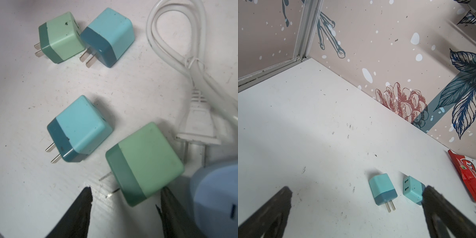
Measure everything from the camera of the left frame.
lateral and vertical gripper move to the green plug at column 143, row 163: 1.4 cm right, then 1.7 cm up.
lateral and vertical gripper move to the blue plug at column 80, row 127: 3.7 cm left, then 2.8 cm up.
viewer distance to the green plug at column 143, row 163: 9.6 cm.
